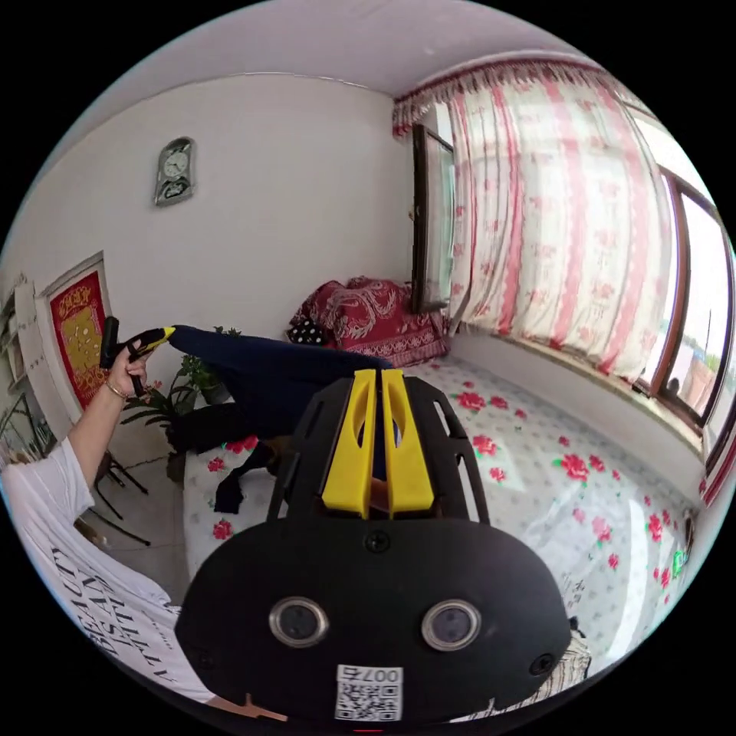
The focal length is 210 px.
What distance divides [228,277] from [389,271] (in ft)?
5.130

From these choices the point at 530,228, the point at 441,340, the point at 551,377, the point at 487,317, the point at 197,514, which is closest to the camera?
the point at 197,514

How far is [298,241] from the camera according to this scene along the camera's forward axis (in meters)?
1.565

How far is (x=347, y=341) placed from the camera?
5.280 feet

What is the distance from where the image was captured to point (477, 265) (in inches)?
61.30

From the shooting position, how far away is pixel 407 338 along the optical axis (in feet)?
6.324

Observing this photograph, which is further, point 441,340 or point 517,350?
point 441,340

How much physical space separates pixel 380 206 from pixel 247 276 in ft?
4.652

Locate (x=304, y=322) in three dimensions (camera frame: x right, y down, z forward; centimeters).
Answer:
(-55.6, -44.8, 176.9)

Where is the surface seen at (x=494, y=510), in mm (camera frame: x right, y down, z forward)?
(585, 631, 785)

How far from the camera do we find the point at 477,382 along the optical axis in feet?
5.723

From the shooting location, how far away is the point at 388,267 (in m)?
2.096

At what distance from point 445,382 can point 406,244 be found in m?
1.522

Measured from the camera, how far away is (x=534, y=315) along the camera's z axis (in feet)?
4.478

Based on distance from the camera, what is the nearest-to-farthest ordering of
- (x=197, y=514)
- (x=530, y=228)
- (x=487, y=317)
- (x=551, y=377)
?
(x=197, y=514)
(x=530, y=228)
(x=551, y=377)
(x=487, y=317)

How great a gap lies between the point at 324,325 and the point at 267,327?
563 mm

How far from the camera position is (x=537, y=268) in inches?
47.51

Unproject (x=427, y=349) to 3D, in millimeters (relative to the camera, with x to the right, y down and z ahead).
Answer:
(566, -240, 2041)

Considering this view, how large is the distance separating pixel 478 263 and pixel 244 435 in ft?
7.001

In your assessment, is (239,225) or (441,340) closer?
(239,225)

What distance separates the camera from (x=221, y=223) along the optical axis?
3.866ft

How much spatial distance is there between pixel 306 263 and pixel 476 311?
1566mm

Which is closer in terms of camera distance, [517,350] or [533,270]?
[533,270]
